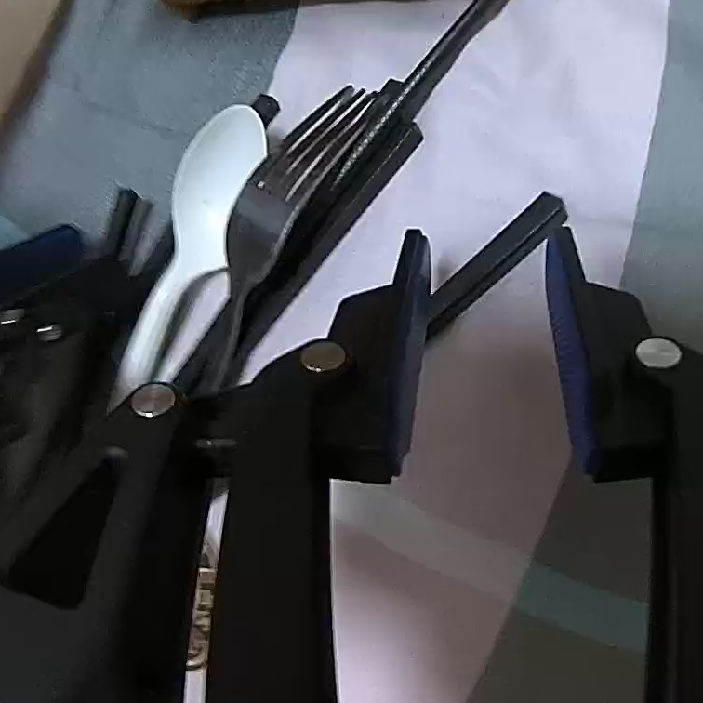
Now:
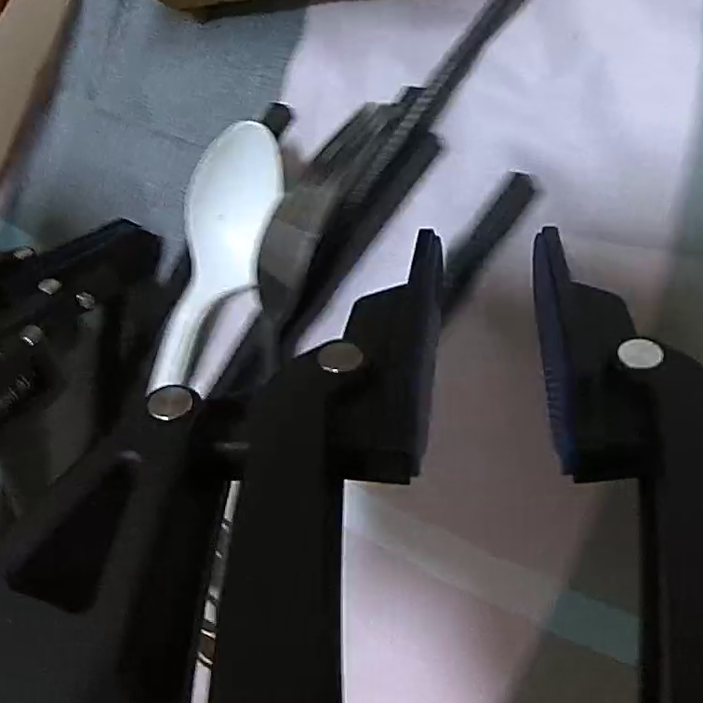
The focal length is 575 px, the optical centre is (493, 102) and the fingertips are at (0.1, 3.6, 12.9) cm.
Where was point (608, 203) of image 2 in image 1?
[577, 188]
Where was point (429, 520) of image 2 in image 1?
[400, 498]
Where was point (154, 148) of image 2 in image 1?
[139, 137]
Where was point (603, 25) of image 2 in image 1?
[573, 29]
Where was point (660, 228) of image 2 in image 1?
[625, 209]
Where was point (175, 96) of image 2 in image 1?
[162, 89]
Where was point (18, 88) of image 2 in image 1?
[5, 77]
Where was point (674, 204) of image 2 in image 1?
[638, 188]
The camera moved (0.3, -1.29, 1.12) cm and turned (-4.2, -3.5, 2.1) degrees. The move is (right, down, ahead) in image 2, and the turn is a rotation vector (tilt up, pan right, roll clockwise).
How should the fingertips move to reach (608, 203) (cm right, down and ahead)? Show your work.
In image 1: (577, 188)
Lens distortion: small
With the camera's turn undone = (577, 188) rotated by (4.2, 3.5, -2.1) degrees = (615, 142)
Disparity in y = 142 - 203 = -61 px
Pixels from centre = 142 - 102 = 40 px
Depth = (focal length * move down - pixels from centre * move ahead) / disparity = (575 * (-1.29) - 40 * 1.12) / (-61) = (-741.75 - 44.8) / (-61) = -786.55 / (-61) = 12.9 cm
Right of the camera = (x - centre x) * depth / focal length = (608 - 493) * 12.9 / 575 = 2.6 cm
Down from the camera = (y - centre y) * depth / focal length = (203 - 102) * 12.9 / 575 = 2.3 cm
From the fingertips = (right, down, depth) - fingertips = (2.6, 2.3, 12.9) - (0.1, 3.6, 12.9) = (2.5, -1.3, 0.0) cm
Between the fingers? maybe
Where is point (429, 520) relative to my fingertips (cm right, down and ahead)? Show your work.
In image 1: (400, 498)
Lens distortion: too large to triangulate
Depth by eye ~ 11.3 cm
Right of the camera ~ -1.6 cm
Down from the camera ~ 10.3 cm
From the fingertips = (right, down, depth) - fingertips = (-1.6, 10.3, 11.3) - (0.1, 3.6, 12.9) = (-1.7, 6.7, -1.6) cm
Between the fingers? no
